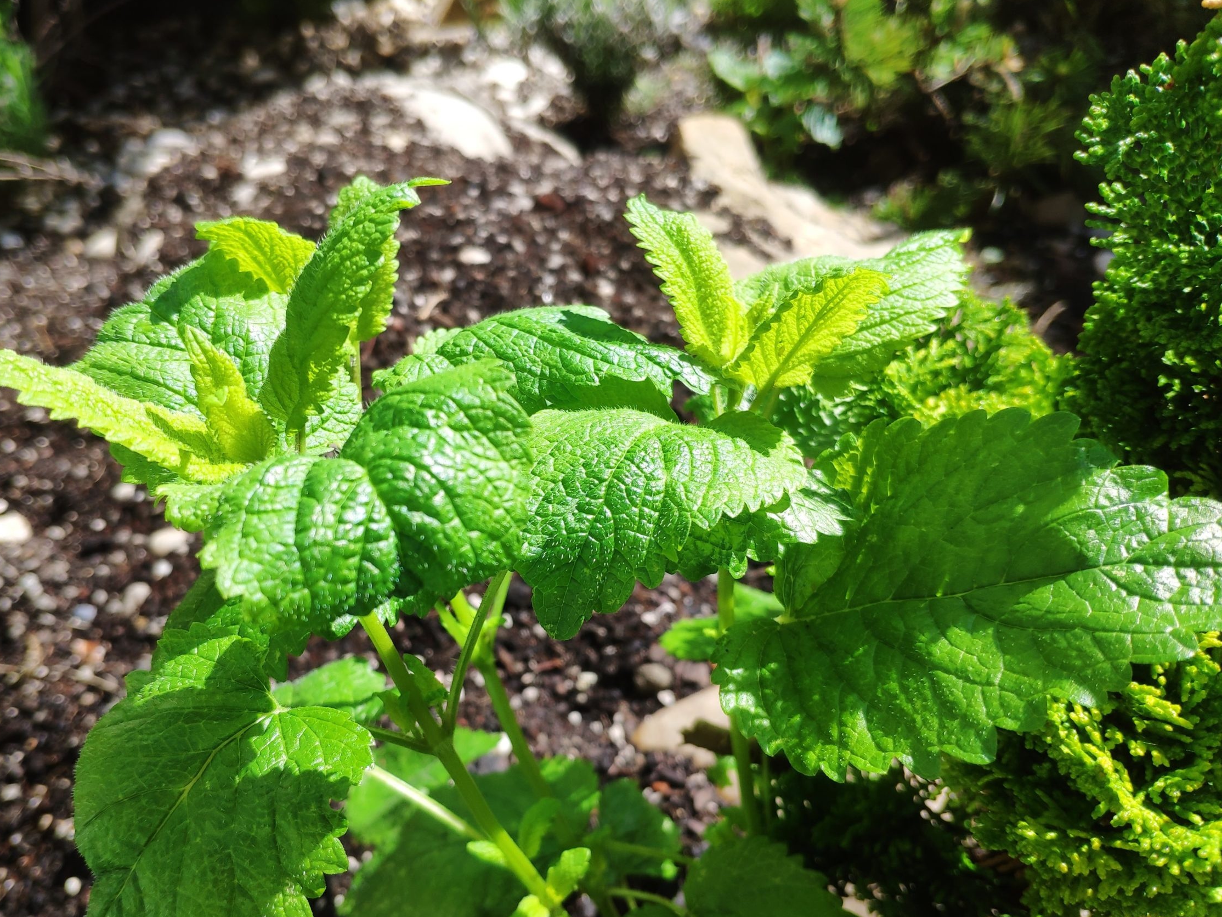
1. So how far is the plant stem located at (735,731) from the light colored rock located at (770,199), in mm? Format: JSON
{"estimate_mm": 406}
